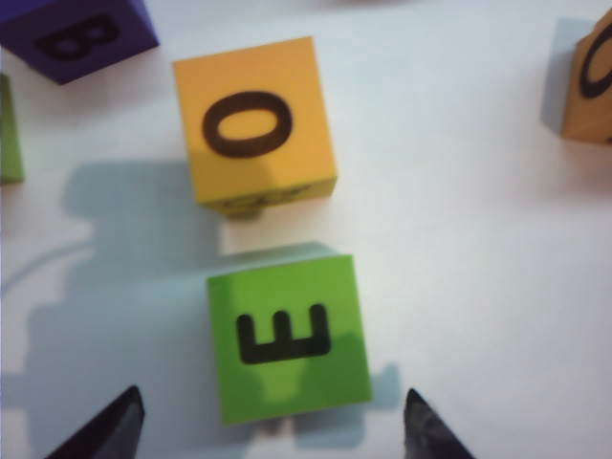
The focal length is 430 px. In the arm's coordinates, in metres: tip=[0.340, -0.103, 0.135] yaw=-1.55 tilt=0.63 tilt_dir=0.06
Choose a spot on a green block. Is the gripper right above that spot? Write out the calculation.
Green block: at (290, 349)
Where the gripper would land: (289, 362)
Error right in the image ~ 0.000 m
Error up in the image ~ 0.005 m
Image right, in the arm's axes = (cos(yaw), sin(yaw)) = (cos(-1.55), sin(-1.55)) = (0.021, -1.000)
Image up, in the arm's axes = (-sin(yaw), cos(yaw)) = (1.000, 0.021)
Move = error right * image right + error up * image up = 0.000 * (0.021, -1.000) + 0.005 * (1.000, 0.021) = (0.005, 0.000) m
Goal = tip + move = (0.340, -0.103) + (0.005, 0.000) = (0.345, -0.103) m
Distance to move = sqrt(0.005**2 + 0.000**2) = 0.005 m
Lined up (within 0.02 m)? 0.005 < 0.02, so yes
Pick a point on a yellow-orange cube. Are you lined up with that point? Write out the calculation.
Yellow-orange cube: at (251, 102)
Where the gripper would land: (289, 362)
Error right in the image ~ -0.015 m
Error up in the image ~ 0.088 m
Image right, in the arm's axes = (cos(yaw), sin(yaw)) = (cos(-1.55), sin(-1.55)) = (0.021, -1.000)
Image up, in the arm's axes = (-sin(yaw), cos(yaw)) = (1.000, 0.021)
Move = error right * image right + error up * image up = -0.015 * (0.021, -1.000) + 0.088 * (1.000, 0.021) = (0.088, 0.017) m
Goal = tip + move = (0.340, -0.103) + (0.088, 0.017) = (0.428, -0.086) m
Distance to move = sqrt(0.088**2 + 0.017**2) = 0.090 m
Lined up (within 0.02 m)? 0.090 >= 0.02, so no
